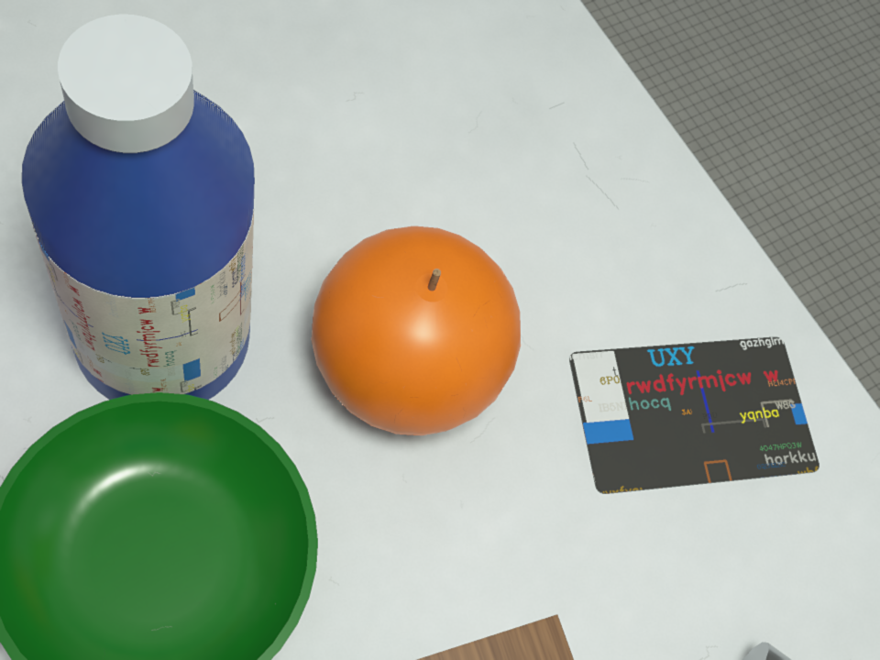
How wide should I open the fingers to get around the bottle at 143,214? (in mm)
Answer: It measures about 57 millimeters.
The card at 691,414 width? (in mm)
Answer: It measures about 54 millimeters.
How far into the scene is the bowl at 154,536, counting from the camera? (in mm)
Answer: About 362 millimeters.
